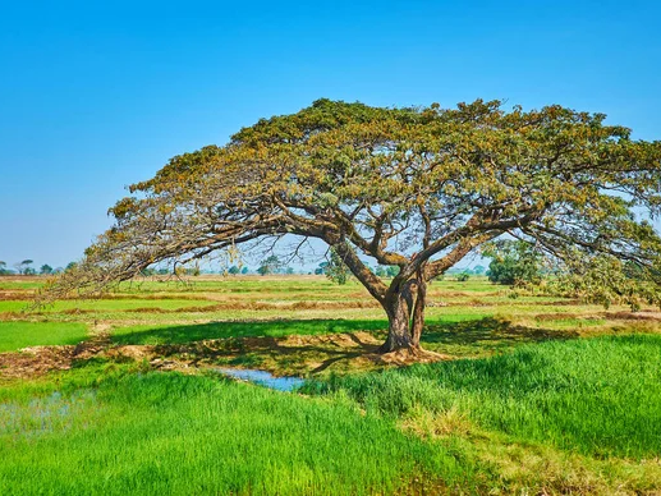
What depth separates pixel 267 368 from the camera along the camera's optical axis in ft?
49.0

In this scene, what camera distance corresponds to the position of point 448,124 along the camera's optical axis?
582 inches

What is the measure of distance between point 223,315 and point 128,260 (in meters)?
18.8

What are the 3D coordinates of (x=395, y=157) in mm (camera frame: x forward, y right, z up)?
(13257, 1788, 2477)

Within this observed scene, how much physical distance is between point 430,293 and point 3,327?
40.8 meters

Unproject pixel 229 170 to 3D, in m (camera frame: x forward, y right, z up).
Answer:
(13.69, -2.88, 2.20)

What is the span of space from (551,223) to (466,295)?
124 ft

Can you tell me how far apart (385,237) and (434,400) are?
8583mm

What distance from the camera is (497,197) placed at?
12.1 metres

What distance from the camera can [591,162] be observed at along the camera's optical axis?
1409 cm

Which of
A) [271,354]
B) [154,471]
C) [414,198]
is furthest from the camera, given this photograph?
[271,354]

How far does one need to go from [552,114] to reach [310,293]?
4030 centimetres

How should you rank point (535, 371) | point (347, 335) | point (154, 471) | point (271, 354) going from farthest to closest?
point (347, 335) > point (271, 354) > point (535, 371) > point (154, 471)

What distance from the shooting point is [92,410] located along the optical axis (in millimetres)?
9188

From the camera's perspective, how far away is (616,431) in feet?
22.4

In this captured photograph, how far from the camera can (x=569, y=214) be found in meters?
13.8

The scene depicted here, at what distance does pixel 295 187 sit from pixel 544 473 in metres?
9.38

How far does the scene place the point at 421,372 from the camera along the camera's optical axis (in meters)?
10.9

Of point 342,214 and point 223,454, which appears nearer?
point 223,454

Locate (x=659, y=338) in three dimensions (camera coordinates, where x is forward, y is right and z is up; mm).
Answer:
(15007, 10145, -2783)

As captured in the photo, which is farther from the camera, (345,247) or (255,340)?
(255,340)

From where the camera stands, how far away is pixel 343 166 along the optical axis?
13849mm
